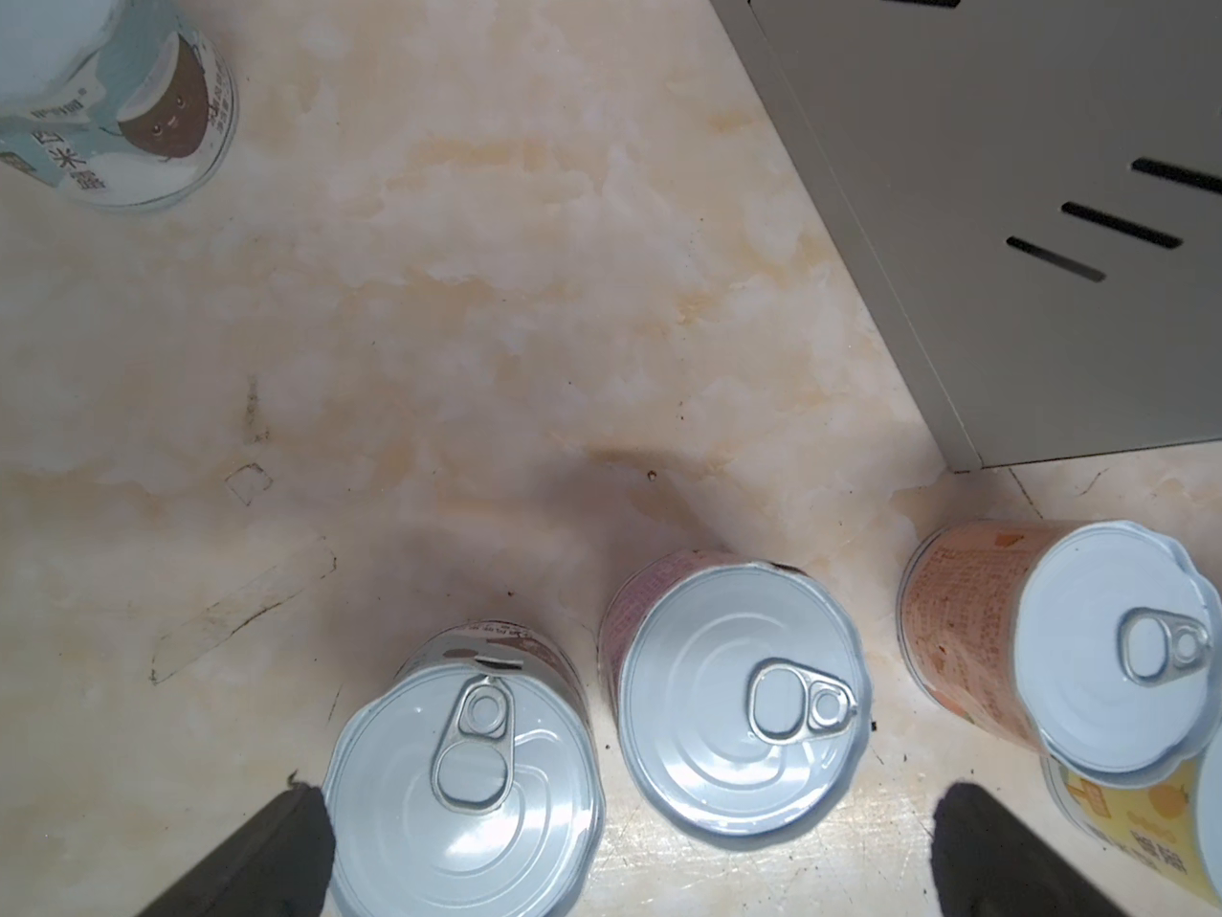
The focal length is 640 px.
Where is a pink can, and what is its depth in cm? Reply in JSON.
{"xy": [740, 702], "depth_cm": 18.1}
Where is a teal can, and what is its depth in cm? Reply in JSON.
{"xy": [462, 812], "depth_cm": 16.9}
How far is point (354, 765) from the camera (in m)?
0.166
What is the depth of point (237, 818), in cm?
21.7
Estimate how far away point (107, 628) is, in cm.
21.6
